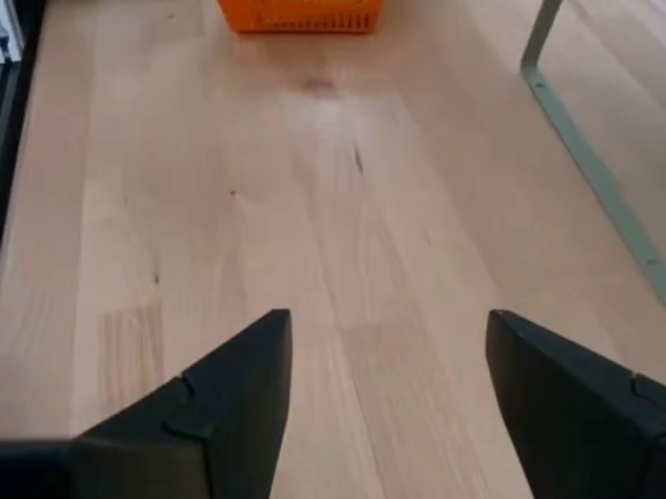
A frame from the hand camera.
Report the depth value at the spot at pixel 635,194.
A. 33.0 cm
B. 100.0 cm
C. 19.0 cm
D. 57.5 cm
A
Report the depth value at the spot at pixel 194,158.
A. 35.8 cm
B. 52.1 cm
A
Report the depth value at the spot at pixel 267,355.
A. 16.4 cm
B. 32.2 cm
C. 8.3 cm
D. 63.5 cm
C
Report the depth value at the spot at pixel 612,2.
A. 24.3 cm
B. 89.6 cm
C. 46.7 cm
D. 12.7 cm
C
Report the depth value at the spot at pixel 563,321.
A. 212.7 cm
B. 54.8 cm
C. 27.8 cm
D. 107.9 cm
C
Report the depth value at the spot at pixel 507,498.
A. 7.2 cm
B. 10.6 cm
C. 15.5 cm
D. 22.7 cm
D
